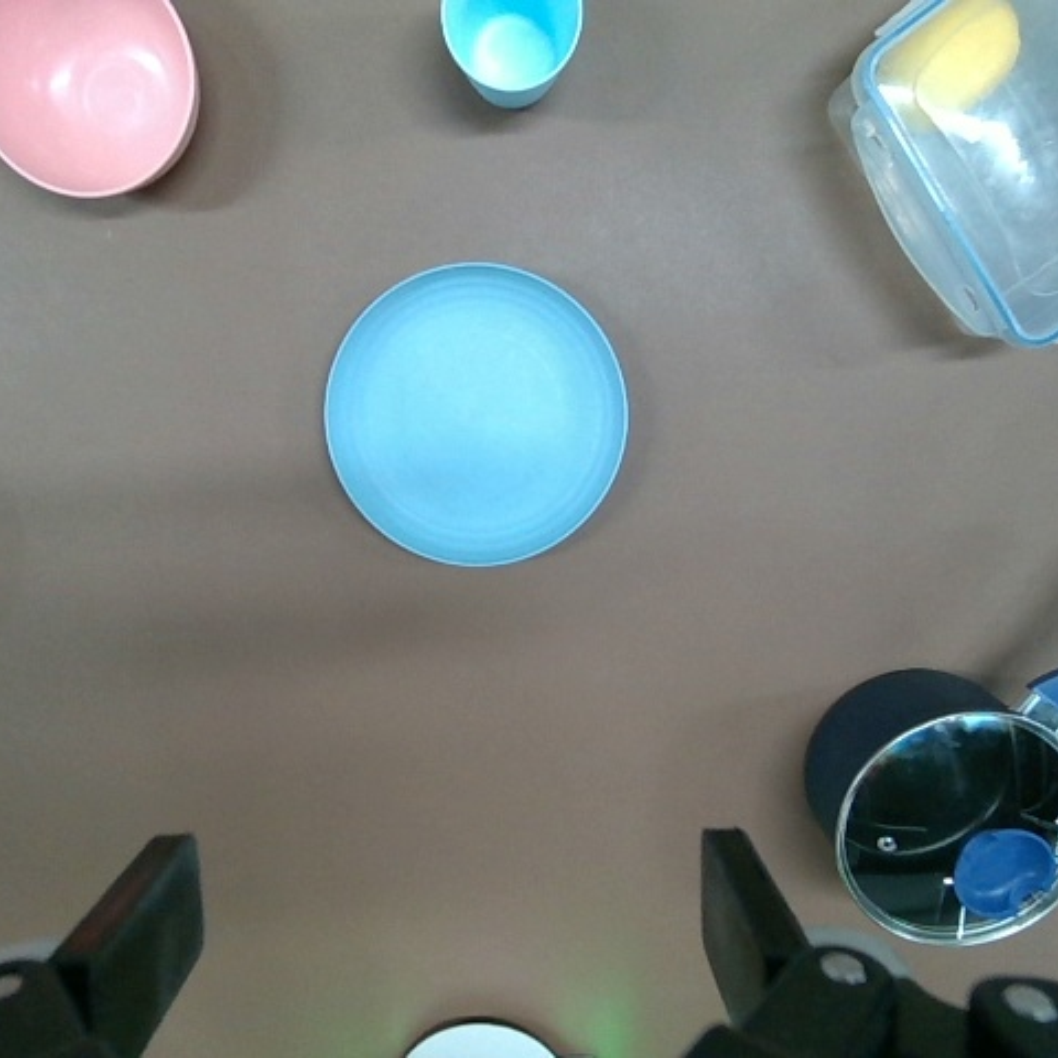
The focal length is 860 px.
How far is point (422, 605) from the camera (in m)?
0.615
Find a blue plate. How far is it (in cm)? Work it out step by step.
Location: (477, 395)
Edge pixels: (368, 308), (582, 521)
Apparent size = √((582 − 368)² + (521 − 308)²) = 302 px
Physical size ≈ 20.3 cm
Distance = focal length × physical size ÷ apparent size = 860 × 20.3 ÷ 302 = 57.8 cm
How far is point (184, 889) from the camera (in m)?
0.143
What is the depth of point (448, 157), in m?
0.548
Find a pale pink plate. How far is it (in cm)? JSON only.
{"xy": [80, 87], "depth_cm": 53.3}
